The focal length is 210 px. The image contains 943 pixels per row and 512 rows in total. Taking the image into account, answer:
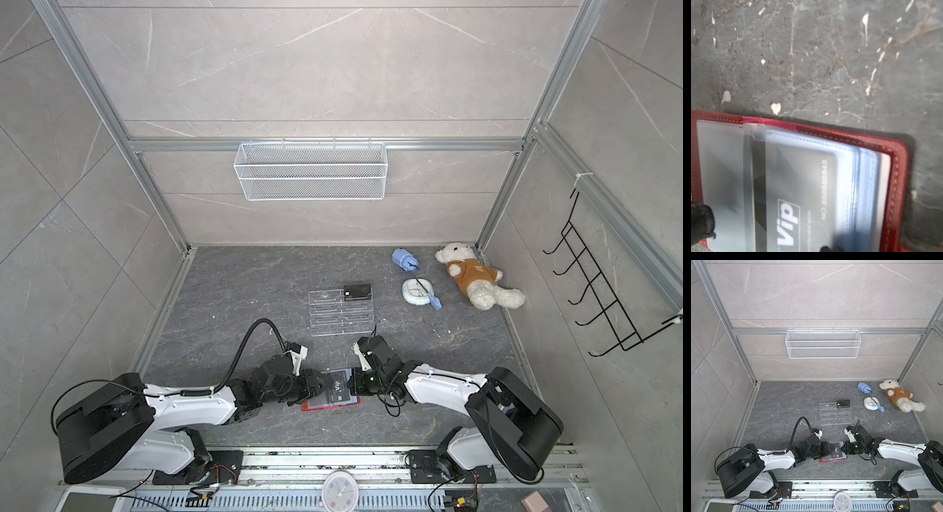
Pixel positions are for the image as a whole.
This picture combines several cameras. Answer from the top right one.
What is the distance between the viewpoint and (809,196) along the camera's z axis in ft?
0.325

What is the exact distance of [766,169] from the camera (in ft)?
0.377

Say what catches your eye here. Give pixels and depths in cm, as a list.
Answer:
- red leather-look card holder (897, 177): 7.8 cm

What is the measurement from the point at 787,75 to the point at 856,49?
43 millimetres

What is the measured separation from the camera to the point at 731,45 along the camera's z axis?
14.6 centimetres

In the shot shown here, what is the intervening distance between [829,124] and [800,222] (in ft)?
0.159

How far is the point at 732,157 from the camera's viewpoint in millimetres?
135

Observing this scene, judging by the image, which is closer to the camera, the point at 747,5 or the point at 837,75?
the point at 837,75

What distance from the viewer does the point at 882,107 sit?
0.279 ft

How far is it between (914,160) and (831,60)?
0.056m

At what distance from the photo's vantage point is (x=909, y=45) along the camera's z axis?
0.077 metres

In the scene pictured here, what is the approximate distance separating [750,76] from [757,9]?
36 mm

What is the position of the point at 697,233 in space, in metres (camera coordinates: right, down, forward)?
(-0.068, 0.059, 0.123)

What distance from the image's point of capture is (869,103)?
0.088 m

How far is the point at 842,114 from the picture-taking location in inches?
3.82

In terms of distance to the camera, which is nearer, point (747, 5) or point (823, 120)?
point (823, 120)

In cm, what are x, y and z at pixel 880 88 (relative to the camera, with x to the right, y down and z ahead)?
(2.6, -1.4, 8.5)

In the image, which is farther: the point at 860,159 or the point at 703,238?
the point at 703,238
